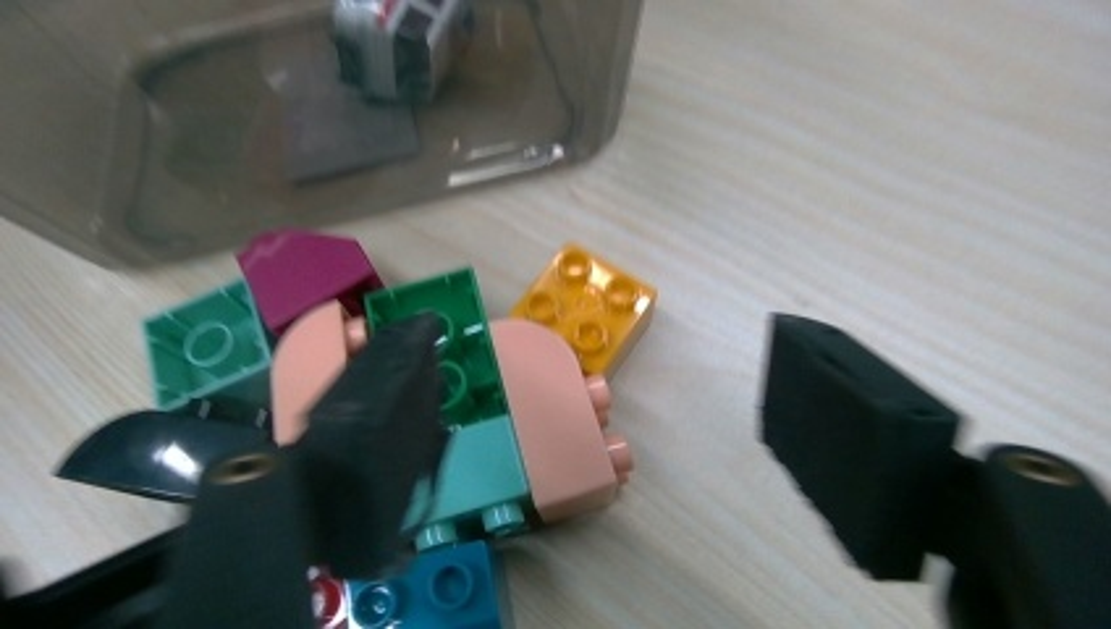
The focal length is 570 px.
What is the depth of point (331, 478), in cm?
6.6
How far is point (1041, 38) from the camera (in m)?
0.228
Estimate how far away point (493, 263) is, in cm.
19.2
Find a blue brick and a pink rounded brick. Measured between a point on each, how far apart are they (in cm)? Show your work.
Blue brick: at (428, 590), depth ≈ 12.0 cm
Pink rounded brick: at (556, 418), depth ≈ 13.5 cm
Gap across the image ≈ 4.4 cm
Depth gap = 13.5 - 12.0 = 1.5 cm
Distance = √(gap across the image² + depth gap²) = √(4.4² + 1.5²) = 4.6 cm
